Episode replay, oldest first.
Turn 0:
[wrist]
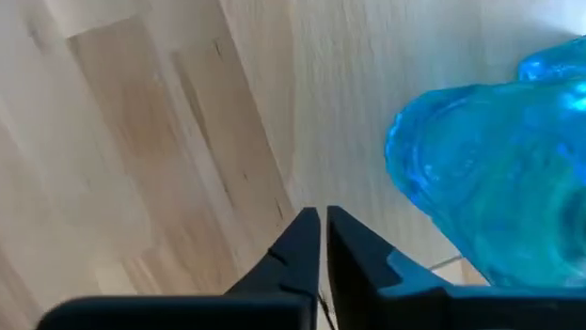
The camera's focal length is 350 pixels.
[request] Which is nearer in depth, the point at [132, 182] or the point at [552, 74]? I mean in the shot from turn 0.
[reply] point at [552, 74]
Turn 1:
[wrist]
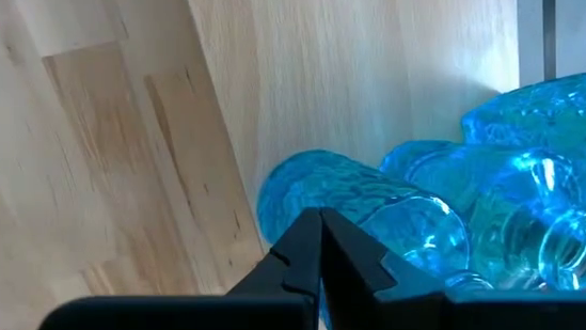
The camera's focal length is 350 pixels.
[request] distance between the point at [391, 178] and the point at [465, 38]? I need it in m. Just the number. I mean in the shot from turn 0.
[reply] 0.073
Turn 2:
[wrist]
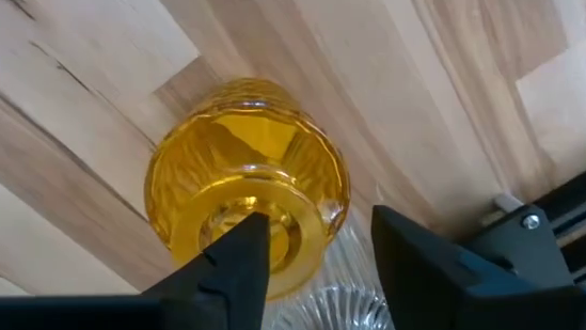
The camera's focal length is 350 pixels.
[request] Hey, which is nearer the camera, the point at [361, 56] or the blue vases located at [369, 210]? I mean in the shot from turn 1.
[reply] blue vases located at [369, 210]
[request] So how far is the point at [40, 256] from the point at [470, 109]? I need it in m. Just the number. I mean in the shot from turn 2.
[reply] 0.271
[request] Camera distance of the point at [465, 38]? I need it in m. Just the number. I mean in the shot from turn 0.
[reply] 0.159
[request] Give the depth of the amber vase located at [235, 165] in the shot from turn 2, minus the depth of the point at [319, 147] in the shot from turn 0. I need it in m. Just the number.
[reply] -0.050
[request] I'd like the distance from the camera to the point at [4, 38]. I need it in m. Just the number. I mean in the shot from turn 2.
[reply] 0.157
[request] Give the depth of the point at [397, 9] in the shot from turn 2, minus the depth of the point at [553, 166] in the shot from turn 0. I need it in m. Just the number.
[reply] 0.061
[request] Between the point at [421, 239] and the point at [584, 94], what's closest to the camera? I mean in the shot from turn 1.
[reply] point at [421, 239]
